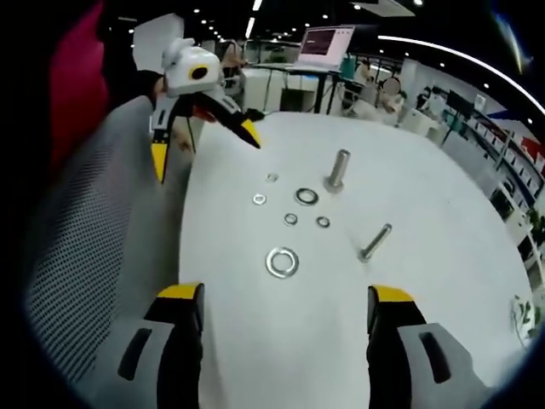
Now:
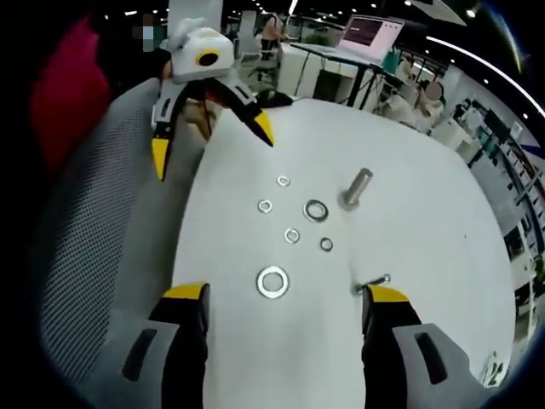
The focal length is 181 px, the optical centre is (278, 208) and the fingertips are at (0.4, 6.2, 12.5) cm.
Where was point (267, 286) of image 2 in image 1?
[277, 266]
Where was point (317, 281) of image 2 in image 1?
[323, 254]
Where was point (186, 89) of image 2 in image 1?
[178, 102]
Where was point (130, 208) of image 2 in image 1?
[129, 212]
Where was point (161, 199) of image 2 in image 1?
[158, 206]
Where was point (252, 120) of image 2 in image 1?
[239, 126]
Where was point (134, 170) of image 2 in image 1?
[130, 178]
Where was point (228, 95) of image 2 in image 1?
[215, 106]
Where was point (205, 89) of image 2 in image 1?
[193, 103]
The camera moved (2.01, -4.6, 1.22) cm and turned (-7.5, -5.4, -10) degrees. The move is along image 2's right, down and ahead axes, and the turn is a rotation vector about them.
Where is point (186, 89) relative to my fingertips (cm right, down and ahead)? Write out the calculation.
Same point in image 1: (178, 102)
Lens distortion: too large to triangulate
Depth by eye: about 16.6 cm
Right of the camera: about -11.3 cm
Down from the camera: about -14.8 cm
From the fingertips = (right, down, depth) - fingertips = (-11.3, -14.8, 16.6) - (0.4, 6.2, 12.5) = (-11.7, -21.0, 4.1) cm
Between the fingers? no
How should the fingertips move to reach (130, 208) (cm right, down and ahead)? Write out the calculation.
Same point in image 1: (129, 212)
Lens distortion: too large to triangulate
Depth by eye: about 15.9 cm
Right of the camera: about -17.2 cm
Down from the camera: about 0.0 cm
From the fingertips = (right, down, depth) - fingertips = (-17.2, 0.0, 15.9) - (0.4, 6.2, 12.5) = (-17.6, -6.2, 3.4) cm
Between the fingers? no
